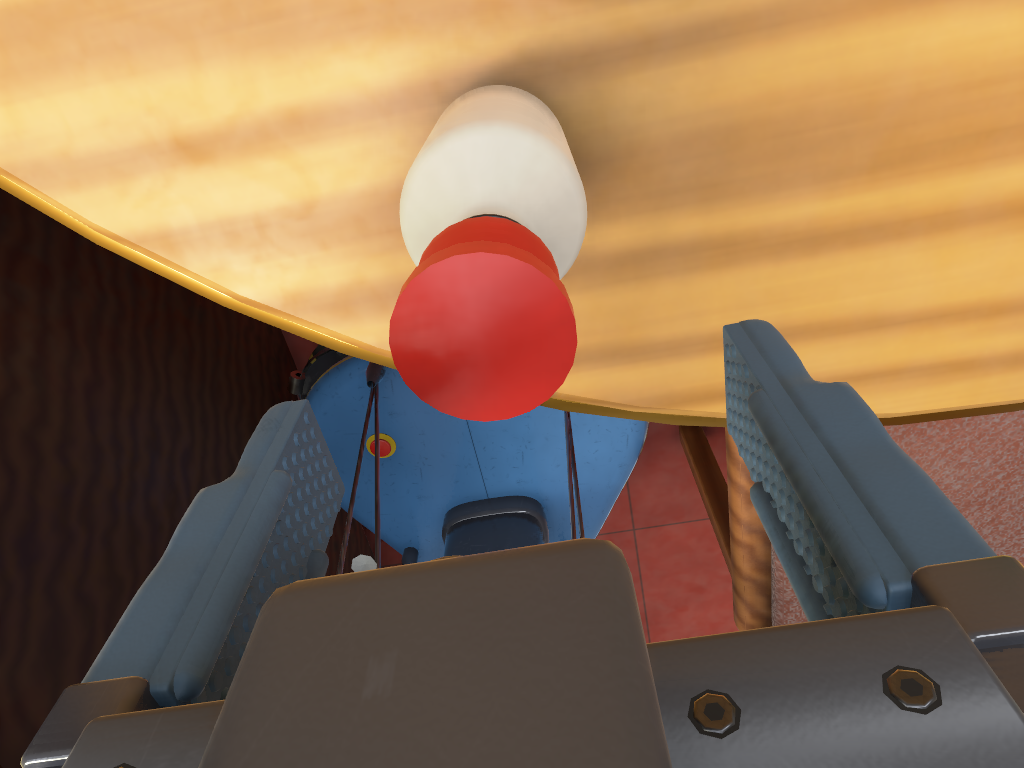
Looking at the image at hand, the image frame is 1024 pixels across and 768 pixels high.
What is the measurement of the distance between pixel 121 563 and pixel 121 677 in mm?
770

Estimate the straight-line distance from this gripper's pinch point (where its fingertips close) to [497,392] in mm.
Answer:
7

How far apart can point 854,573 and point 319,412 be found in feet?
3.338

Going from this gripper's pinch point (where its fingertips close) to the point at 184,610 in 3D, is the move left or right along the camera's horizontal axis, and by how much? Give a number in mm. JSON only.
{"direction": "left", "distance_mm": 52}

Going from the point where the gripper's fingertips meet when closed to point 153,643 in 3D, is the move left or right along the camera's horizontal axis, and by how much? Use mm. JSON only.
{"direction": "left", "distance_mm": 54}

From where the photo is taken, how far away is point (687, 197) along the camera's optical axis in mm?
342

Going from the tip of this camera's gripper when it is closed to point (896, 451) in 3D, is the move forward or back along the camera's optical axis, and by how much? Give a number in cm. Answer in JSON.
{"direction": "back", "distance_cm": 5.6}

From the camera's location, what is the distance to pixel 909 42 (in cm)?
30.6

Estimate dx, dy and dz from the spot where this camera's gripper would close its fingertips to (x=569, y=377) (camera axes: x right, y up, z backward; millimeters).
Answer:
(32, 11, -237)

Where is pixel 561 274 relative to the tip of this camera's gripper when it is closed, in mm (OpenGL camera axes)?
(16, 46, -85)

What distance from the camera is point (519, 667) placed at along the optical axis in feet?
0.150

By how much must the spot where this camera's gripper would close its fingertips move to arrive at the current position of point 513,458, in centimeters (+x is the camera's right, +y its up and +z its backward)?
(0.0, -11.4, -92.8)

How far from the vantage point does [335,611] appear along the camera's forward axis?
5.3 cm

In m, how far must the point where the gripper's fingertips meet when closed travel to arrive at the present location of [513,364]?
0.012

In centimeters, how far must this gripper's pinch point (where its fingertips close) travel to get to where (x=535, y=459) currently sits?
93.7

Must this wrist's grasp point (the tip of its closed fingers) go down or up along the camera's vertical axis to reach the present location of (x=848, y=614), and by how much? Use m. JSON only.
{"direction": "down", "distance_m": 0.026}

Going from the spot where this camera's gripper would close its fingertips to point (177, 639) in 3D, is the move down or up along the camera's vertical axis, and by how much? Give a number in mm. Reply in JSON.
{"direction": "down", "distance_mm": 31}

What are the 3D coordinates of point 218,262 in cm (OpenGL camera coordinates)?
(-15.7, 6.5, -35.9)

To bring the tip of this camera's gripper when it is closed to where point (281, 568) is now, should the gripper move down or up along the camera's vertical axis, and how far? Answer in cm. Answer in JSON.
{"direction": "down", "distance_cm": 2.9}

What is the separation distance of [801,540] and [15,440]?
2.410 ft
